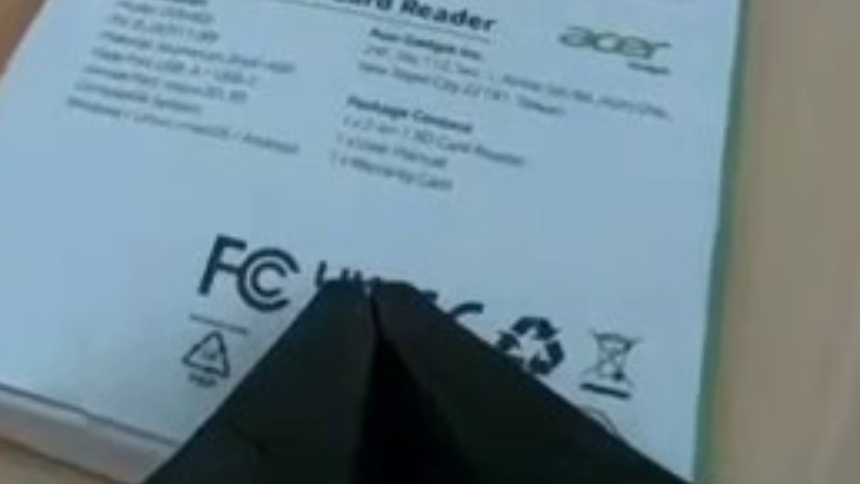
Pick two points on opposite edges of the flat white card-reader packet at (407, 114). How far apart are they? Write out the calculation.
Actual span ≈ 8.6 cm
Edge pixels: (0, 75), (730, 146)
Span in the image = √((730 - 0)² + (146 - 75)²) = 733 px
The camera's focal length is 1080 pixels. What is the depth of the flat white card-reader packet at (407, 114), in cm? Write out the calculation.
Distance = focal length · actual span / span in the image = 1080 · 8.6 / 733 = 12.7 cm
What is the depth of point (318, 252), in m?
0.117
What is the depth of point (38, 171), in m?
0.123
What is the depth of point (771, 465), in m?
0.103
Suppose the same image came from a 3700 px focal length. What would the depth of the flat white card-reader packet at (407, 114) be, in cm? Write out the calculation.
Distance = focal length · actual span / span in the image = 3700 · 8.6 / 733 = 43.4 cm
